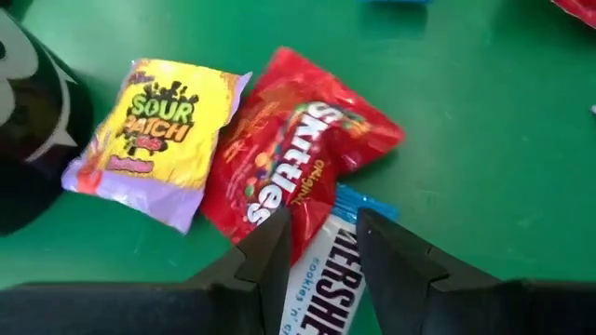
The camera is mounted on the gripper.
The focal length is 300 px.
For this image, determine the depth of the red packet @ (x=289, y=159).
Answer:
12 centimeters.
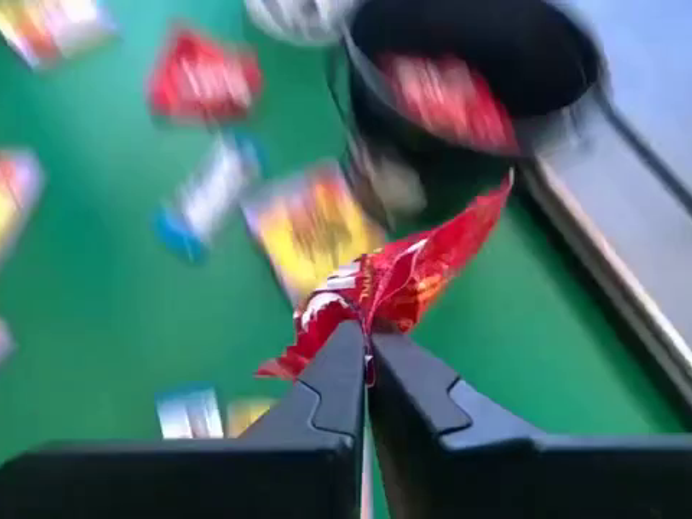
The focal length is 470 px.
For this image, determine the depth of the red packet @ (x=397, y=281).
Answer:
11 centimeters.
